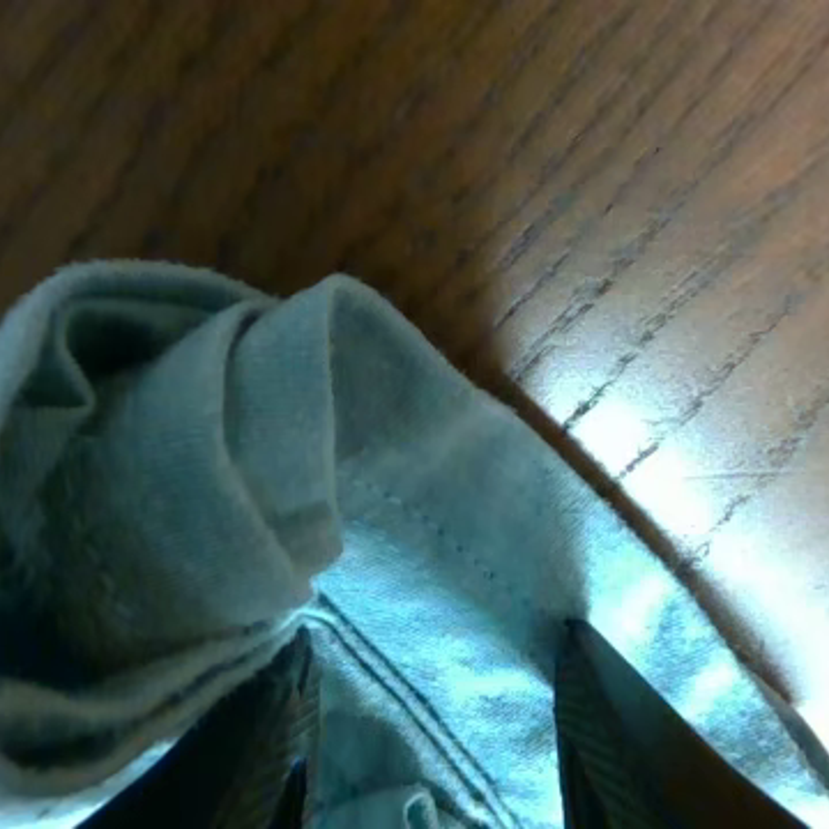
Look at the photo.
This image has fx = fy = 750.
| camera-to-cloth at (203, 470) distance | 0.069 metres |
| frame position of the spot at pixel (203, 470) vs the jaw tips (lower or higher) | higher |
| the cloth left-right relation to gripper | left |
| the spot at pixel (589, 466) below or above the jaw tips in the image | above |
